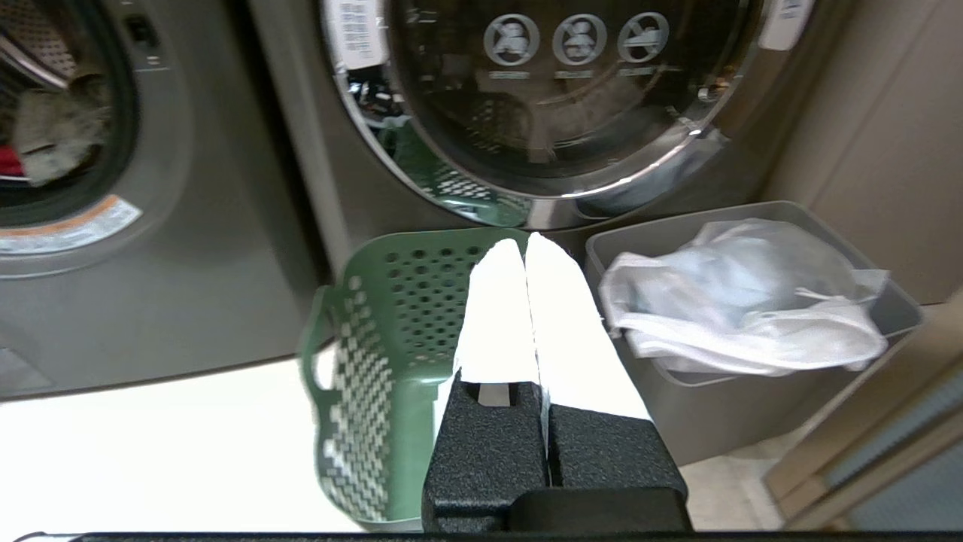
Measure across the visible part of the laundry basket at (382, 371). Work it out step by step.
True span: about 35.8 cm
Endpoints: (334, 503), (434, 231)
Span in the image = sqrt((434 - 334)^2 + (503 - 231)^2) = 290 px
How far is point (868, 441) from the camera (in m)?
0.564
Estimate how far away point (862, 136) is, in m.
0.639
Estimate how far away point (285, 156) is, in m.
0.640
